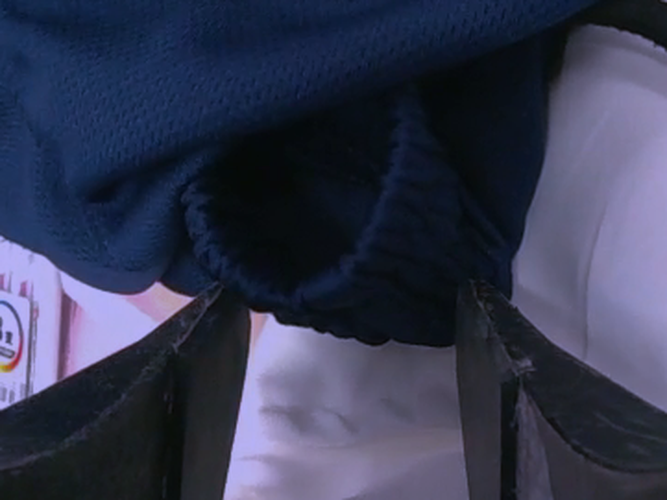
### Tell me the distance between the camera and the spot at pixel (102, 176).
The camera is separated from the spot at pixel (102, 176) by 130 mm.

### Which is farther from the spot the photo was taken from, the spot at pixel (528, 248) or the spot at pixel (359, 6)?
Comparing the spot at pixel (528, 248) with the spot at pixel (359, 6), the object at greater depth is the spot at pixel (528, 248).

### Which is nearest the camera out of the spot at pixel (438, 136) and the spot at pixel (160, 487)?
Of the spot at pixel (438, 136) and the spot at pixel (160, 487), the shallower in depth is the spot at pixel (160, 487).

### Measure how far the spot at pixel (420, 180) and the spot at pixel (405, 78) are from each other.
Going straight from the spot at pixel (420, 180) to the spot at pixel (405, 78) covers 16 mm.

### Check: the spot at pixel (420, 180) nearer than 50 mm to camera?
No.

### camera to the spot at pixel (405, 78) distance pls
The distance between the lens and the spot at pixel (405, 78) is 114 mm.

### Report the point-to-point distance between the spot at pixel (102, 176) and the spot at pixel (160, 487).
Straight-line distance, the spot at pixel (102, 176) to the spot at pixel (160, 487): 57 mm.

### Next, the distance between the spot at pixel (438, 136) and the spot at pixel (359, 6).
The estimated distance from the spot at pixel (359, 6) to the spot at pixel (438, 136) is 27 mm.

